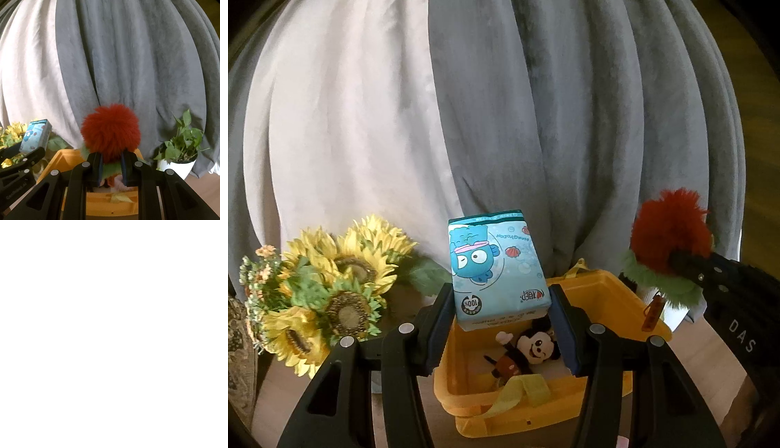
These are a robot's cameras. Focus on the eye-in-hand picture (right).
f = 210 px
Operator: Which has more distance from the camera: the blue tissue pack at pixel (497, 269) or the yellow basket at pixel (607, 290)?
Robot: The yellow basket is the more distant one.
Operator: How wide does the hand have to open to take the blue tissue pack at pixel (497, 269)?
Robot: roughly 5 centimetres
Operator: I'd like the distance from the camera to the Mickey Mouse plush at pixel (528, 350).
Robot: That's 29 centimetres.
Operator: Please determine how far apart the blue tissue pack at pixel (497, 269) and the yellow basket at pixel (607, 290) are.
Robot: Approximately 29 centimetres.
